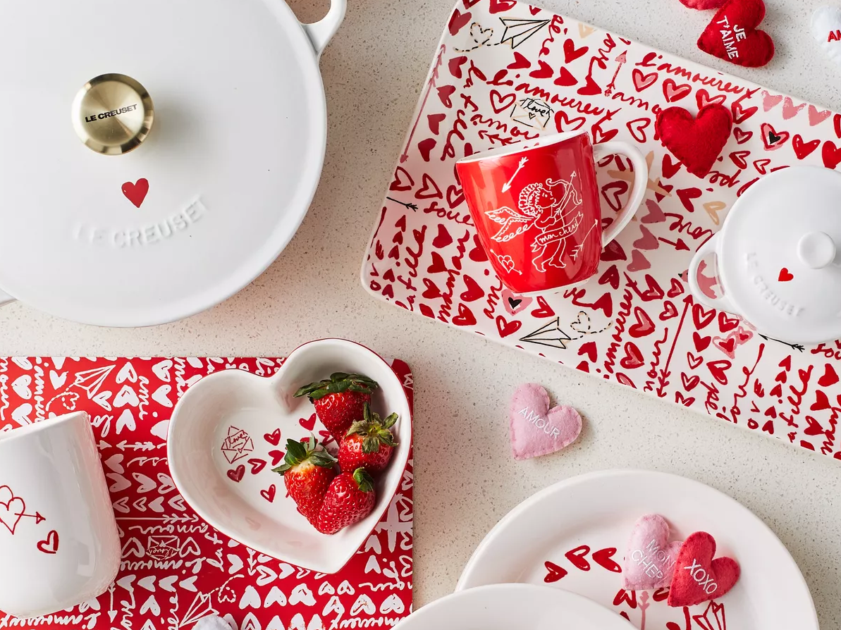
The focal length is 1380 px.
The distance between the lens and pixel <557, 565> is 82.6 cm.
The distance from the camera to the heart-shaped dish comes out to 83.2 cm.
From the lens, pixel <88, 70> is about 70.3 cm away.
Measured point to point, the heart-shaped dish seen at <267, 430> and the red mug with cupid seen at <545, 208> are 21.6 cm apart.
From where the picture was taken, the red mug with cupid seen at <545, 208> is about 75.5 cm away.
